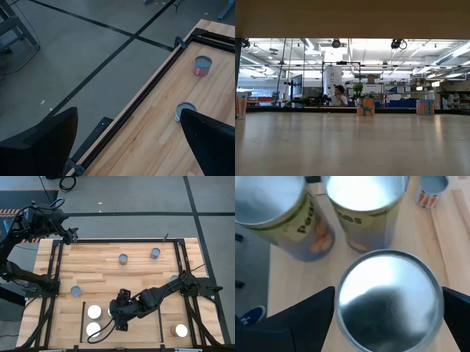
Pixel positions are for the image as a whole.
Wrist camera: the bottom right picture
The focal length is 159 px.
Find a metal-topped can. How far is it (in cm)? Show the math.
Position in the image: (387, 297)
Opposite edges: (334, 300), (443, 300)
Apparent span = 443 - 334 = 109 px
Real span ≈ 6.5 cm
Depth = focal length · real span / apparent span = 159 · 6.5 / 109 = 9.5 cm
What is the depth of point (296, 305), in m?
0.075
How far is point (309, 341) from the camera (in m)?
0.071
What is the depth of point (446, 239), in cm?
37.5
